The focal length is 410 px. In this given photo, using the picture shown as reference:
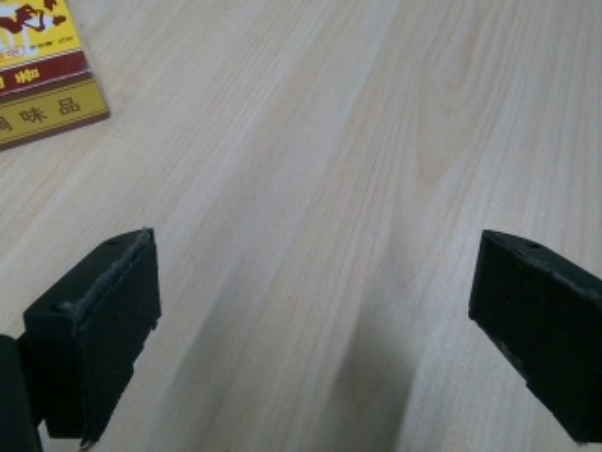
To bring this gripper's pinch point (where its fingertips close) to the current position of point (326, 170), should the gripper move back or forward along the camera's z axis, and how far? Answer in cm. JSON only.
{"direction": "forward", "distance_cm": 3.8}

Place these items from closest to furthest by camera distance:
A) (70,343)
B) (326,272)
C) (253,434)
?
(70,343)
(253,434)
(326,272)

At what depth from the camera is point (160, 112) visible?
0.16 metres

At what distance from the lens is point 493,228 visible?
0.486 feet

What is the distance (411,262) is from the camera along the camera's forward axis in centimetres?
13.9

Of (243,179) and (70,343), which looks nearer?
(70,343)

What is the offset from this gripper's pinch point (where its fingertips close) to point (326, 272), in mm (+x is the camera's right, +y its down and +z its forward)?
(4, 8, 21)

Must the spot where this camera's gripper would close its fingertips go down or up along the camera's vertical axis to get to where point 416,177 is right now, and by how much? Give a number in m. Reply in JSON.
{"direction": "up", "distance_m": 0.025}

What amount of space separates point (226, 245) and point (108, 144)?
0.06 metres

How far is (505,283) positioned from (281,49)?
0.453 ft

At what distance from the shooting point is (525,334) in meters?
0.08

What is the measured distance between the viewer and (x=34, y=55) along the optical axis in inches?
5.25

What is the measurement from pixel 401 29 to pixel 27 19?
15.4cm

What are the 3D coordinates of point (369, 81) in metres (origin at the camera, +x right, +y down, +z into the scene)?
(0.029, -0.061, 0.175)

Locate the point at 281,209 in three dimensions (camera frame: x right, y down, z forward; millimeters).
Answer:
(-7, -6, 143)

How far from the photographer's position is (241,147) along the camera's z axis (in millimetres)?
153

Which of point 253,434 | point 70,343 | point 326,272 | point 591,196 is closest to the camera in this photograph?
point 70,343

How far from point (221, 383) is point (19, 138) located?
4.41 inches

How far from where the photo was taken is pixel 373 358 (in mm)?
124

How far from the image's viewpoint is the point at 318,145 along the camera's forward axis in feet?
0.52

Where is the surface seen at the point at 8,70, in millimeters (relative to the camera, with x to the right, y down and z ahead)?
(-97, -51, 129)

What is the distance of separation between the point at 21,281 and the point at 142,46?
0.356 feet

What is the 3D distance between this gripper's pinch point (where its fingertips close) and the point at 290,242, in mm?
25

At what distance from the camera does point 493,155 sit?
0.16 m

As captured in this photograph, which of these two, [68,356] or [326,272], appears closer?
[68,356]

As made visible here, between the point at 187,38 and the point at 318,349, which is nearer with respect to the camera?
the point at 318,349
